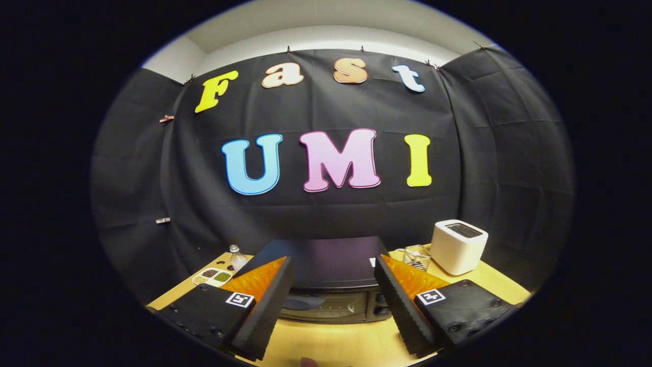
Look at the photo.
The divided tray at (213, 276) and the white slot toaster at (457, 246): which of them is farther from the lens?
the divided tray
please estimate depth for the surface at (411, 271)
9.6cm
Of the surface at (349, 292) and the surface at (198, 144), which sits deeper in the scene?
the surface at (198, 144)
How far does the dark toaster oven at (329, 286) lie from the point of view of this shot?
23.1cm
